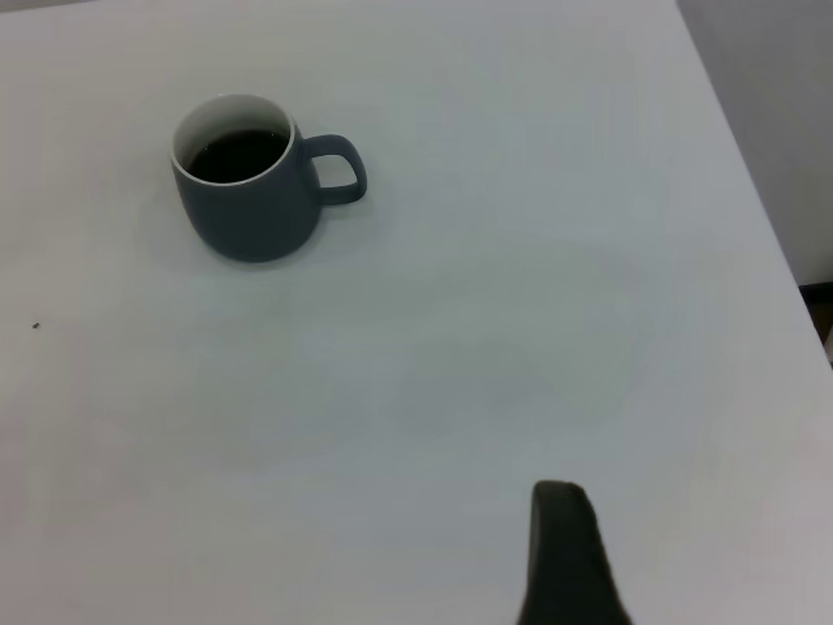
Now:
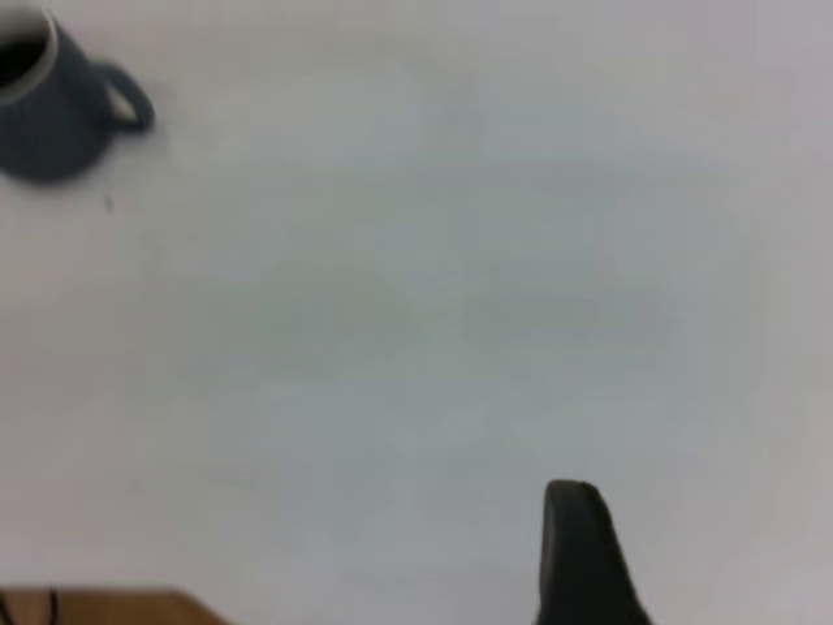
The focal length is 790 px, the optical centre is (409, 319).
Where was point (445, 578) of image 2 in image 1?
out of view
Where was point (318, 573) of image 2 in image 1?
out of view
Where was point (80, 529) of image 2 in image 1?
out of view
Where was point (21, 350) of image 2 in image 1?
out of view
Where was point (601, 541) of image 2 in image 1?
on the gripper
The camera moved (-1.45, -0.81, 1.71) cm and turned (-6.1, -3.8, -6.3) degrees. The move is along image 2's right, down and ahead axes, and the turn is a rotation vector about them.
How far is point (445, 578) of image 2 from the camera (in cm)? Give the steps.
In image 1: out of view, so can't triangulate
Depth ~ 41.9 cm
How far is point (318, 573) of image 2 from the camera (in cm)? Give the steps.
In image 1: out of view, so can't triangulate
Depth ~ 42.2 cm
